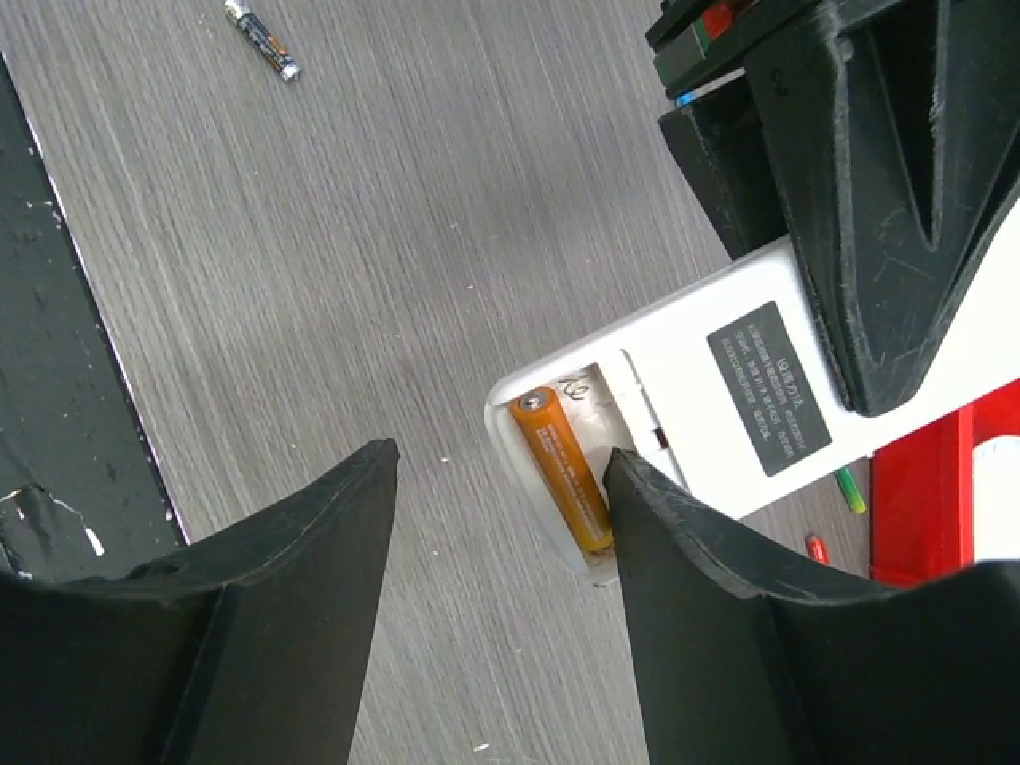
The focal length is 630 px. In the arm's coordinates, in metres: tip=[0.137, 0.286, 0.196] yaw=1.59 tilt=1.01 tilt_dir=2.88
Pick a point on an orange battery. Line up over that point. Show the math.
Orange battery: pixel (539, 415)
Going straight down, the gripper lands at: (500, 457)
Error right in the picture ≈ 0.001 m
Error up in the picture ≈ 0.010 m
Picture right, in the arm's axes = (cos(yaw), sin(yaw)) = (cos(1.59), sin(1.59)) = (-0.019, 1.000)
Picture up, in the arm's axes = (-sin(yaw), cos(yaw)) = (-1.000, -0.019)
Move = error right · picture right + error up · picture up = 0.001 · (-0.019, 1.000) + 0.010 · (-1.000, -0.019) = (-0.010, 0.001) m
Target = tip + move = (0.137, 0.286) + (-0.010, 0.001) = (0.127, 0.287) m
Distance to move = √((-0.010)² + 0.001²) = 0.010 m
Lined up before moving (within 0.02 m)? 0.010 < 0.02, so yes
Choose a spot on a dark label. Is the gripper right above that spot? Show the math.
Dark label: pixel (753, 349)
Going straight down, the gripper lands at: (500, 457)
Error right in the picture ≈ 0.040 m
Error up in the picture ≈ 0.024 m
Picture right, in the arm's axes = (cos(yaw), sin(yaw)) = (cos(1.59), sin(1.59)) = (-0.019, 1.000)
Picture up, in the arm's axes = (-sin(yaw), cos(yaw)) = (-1.000, -0.019)
Move = error right · picture right + error up · picture up = 0.040 · (-0.019, 1.000) + 0.024 · (-1.000, -0.019) = (-0.025, 0.040) m
Target = tip + move = (0.137, 0.286) + (-0.025, 0.040) = (0.112, 0.326) m
Distance to move = √((-0.025)² + 0.040²) = 0.047 m
Lined up (within 0.02 m)? 0.047 ≥ 0.02, so no
